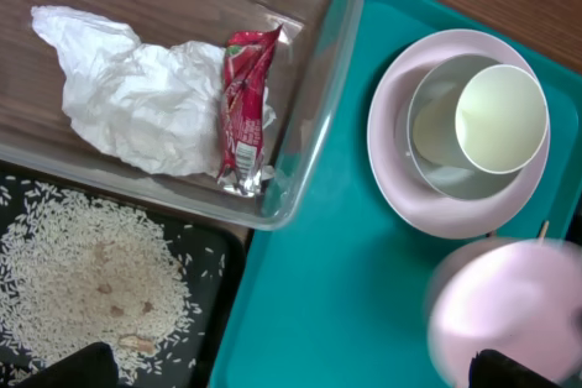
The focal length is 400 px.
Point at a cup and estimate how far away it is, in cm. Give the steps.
Location: (480, 127)
Edge pixels: (425, 102), (545, 132)
Size in the image = sqrt((545 - 425)**2 + (132 - 102)**2) = 124 px
Physical size ~ 9.0 cm
Distance from the camera = focal length * physical size / size in the image = 400 * 9.0 / 124 = 29.0 cm
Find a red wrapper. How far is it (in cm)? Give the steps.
Location: (251, 43)
Edge pixels: (233, 192), (253, 31)
Size in the image = sqrt((253 - 233)**2 + (192 - 31)**2) = 162 px
Physical size ~ 13.1 cm
Distance from the camera = focal length * physical size / size in the image = 400 * 13.1 / 162 = 32.3 cm
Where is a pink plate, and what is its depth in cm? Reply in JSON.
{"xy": [451, 218], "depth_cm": 38.2}
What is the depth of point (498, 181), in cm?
34.4
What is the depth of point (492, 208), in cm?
38.6
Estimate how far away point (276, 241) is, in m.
0.359
